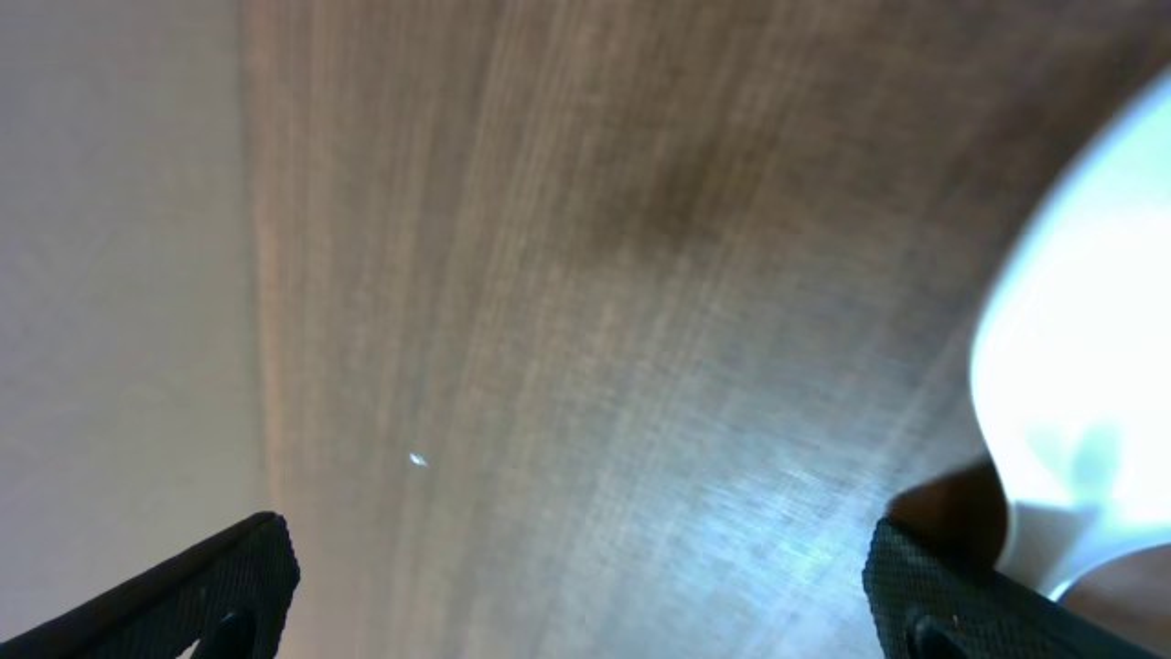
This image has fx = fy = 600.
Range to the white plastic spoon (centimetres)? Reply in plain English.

Seen from the camera, the white plastic spoon lies at a depth of 7.3 centimetres.

